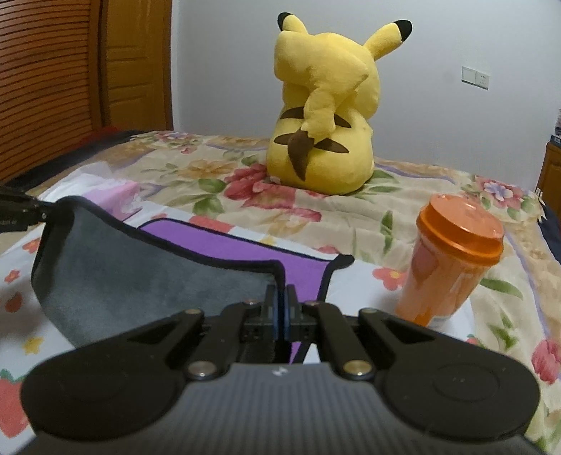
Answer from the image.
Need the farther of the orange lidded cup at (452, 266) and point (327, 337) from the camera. the orange lidded cup at (452, 266)
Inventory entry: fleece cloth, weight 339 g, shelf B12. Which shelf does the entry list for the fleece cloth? The entry lists shelf B12.
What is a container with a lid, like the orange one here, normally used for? Storing things inside.
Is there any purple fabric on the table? Yes, there is.
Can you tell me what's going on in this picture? A purple cloth with a grey underside and black edging is being lifted at one corner on a table with a floral cover, near a yellow plush toy and an orange container.
